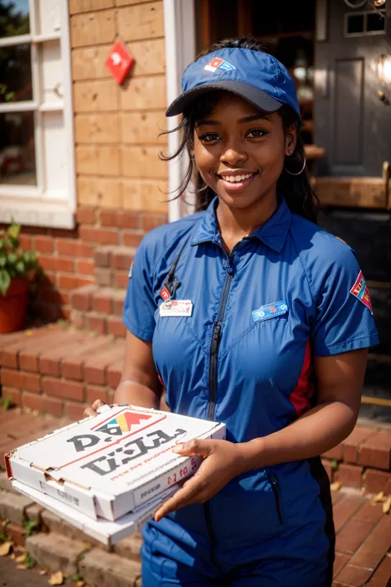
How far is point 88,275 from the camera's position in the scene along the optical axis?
16.0ft

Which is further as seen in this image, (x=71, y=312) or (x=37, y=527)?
(x=71, y=312)

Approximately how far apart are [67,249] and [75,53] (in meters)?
1.34

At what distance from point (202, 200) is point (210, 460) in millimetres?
895

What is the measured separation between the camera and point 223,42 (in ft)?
6.24

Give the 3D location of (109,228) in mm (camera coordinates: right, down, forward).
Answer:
(-578, -438, 4609)

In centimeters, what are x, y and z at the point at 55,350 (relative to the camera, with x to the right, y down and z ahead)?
(-89, 36, 436)

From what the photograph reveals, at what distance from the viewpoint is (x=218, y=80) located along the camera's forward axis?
170 cm

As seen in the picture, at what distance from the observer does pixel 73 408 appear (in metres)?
4.19

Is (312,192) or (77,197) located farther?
(77,197)

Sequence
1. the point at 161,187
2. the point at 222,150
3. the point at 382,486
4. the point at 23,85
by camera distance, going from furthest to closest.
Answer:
the point at 23,85
the point at 161,187
the point at 382,486
the point at 222,150

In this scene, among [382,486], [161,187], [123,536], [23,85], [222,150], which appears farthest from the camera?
[23,85]

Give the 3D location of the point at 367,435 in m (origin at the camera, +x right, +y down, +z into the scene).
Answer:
(0.83, 0.68, 3.31)

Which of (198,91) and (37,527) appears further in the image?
(37,527)

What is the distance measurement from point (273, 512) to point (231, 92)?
1.07 metres

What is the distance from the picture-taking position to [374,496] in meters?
3.20

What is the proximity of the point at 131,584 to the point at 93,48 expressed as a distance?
125 inches

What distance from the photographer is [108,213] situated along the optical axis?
459 centimetres

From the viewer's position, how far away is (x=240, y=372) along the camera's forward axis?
1.71 metres

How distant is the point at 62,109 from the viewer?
4952 mm

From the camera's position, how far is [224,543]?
1801mm

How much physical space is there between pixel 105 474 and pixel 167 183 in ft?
9.43

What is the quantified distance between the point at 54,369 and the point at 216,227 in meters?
2.55
